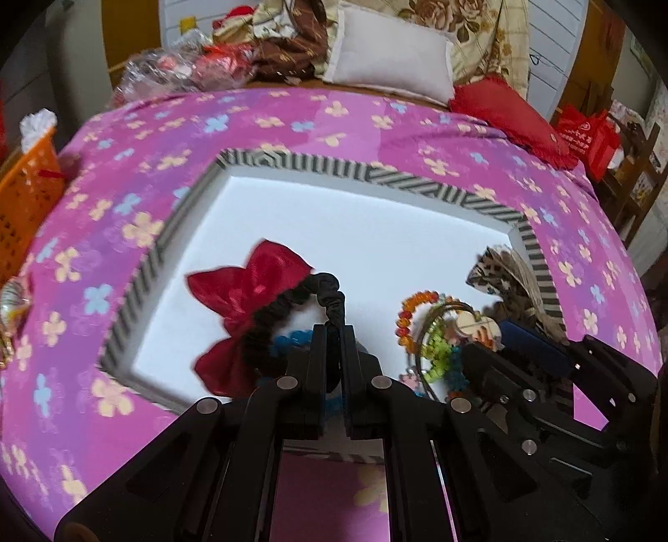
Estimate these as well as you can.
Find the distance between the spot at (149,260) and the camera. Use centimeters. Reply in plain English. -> Relative to the camera, the spot at (149,260) sits at a depth of 15.1 centimeters.
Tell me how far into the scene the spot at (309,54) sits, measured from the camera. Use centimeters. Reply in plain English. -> Relative to the camera, the spot at (309,54) sits at a depth of 52.1 centimeters.
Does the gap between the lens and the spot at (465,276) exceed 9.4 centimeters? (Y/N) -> Y.
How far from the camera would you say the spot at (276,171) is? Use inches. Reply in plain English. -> The depth of the spot at (276,171) is 9.5 inches.
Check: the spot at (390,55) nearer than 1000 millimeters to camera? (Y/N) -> Y.
